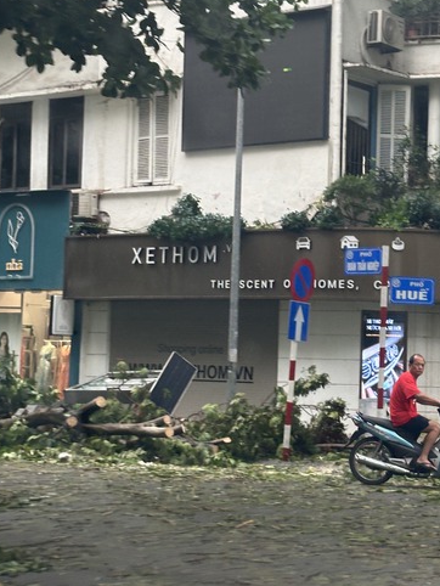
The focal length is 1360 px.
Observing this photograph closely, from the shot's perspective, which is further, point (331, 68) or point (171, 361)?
point (331, 68)

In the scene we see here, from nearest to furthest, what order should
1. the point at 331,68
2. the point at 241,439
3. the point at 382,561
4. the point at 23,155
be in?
the point at 382,561
the point at 241,439
the point at 331,68
the point at 23,155

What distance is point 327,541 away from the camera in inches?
431

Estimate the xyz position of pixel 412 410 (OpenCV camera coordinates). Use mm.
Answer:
(2308, 1406, 16277)

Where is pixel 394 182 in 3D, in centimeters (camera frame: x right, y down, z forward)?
(350, -221, 2715)

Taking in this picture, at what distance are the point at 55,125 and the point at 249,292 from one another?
706 centimetres

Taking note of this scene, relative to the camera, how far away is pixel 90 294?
30.4 metres

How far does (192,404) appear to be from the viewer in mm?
29944

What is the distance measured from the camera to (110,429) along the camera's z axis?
20.5 metres

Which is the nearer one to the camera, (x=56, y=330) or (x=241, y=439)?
(x=241, y=439)

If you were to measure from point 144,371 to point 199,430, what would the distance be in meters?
3.02

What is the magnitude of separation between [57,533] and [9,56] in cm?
2301

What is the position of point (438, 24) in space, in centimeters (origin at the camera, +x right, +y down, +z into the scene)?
(452, -555, 2788)

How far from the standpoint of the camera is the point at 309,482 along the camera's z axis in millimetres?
16711

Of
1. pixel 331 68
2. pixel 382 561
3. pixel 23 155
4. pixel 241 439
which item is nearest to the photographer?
pixel 382 561

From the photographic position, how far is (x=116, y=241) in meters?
30.0

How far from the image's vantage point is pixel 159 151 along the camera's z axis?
3003 centimetres

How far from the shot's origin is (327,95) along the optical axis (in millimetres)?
27106

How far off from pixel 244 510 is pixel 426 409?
13259mm

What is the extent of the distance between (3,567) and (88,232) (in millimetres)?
21411

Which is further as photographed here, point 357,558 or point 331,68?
point 331,68

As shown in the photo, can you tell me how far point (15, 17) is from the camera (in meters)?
11.4

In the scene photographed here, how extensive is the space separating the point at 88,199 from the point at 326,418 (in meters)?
11.3
